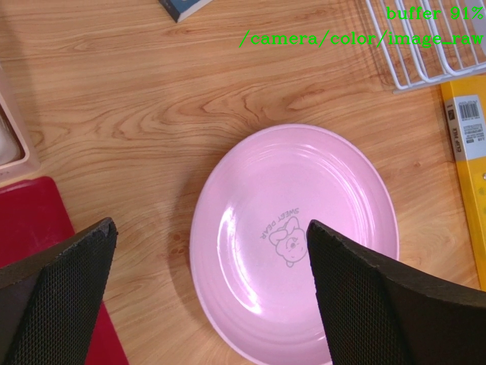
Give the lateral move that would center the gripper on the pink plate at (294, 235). Right: 0.074 m
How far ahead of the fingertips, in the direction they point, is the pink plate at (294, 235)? ~0.073 m
